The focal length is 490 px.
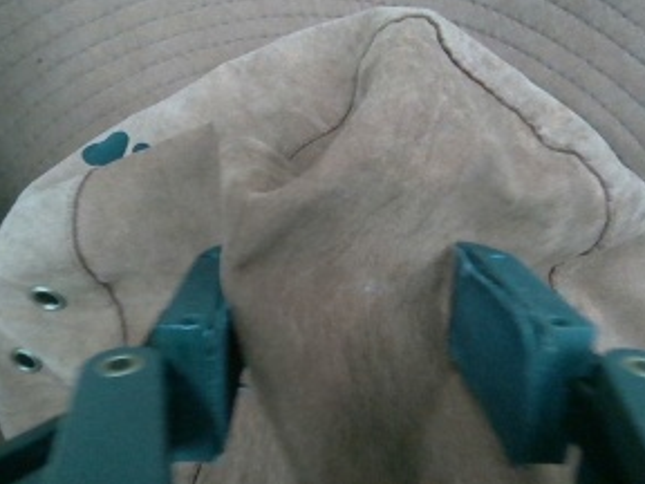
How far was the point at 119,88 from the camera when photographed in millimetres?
196

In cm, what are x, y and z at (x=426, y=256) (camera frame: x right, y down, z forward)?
(2.3, 0.3, 10.9)

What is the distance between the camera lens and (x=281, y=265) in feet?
0.31

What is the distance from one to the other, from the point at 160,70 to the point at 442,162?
0.468 feet

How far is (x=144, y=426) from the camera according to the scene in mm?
58

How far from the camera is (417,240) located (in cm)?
10.8

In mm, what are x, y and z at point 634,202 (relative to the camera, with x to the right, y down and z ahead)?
(75, -9, 119)

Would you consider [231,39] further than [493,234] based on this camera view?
Yes

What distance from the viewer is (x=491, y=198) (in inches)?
4.33

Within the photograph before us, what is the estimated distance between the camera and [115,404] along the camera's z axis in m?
0.06

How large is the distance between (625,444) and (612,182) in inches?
2.98

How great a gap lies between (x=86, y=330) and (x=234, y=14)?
0.470 feet

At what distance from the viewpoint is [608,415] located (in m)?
0.06

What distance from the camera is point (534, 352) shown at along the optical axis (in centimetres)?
7.5

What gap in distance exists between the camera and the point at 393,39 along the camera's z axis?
0.362 ft

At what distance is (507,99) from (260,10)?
0.418 ft

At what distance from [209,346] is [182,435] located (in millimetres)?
16

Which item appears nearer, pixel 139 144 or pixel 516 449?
pixel 516 449

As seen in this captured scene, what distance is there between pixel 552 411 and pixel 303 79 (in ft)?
0.29

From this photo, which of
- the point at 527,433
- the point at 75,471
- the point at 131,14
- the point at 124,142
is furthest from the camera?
the point at 131,14

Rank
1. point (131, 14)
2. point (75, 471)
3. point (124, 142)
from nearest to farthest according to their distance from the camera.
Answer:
point (75, 471), point (124, 142), point (131, 14)

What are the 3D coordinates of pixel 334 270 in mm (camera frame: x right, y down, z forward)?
(2, 6, 99)

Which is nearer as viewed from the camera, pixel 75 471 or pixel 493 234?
pixel 75 471
